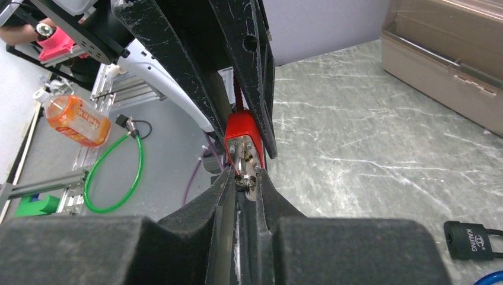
Input: What's the fingertip-to-target distance if the target is the small black padlock at (467, 236), in cm?
Output: 42.9 centimeters.
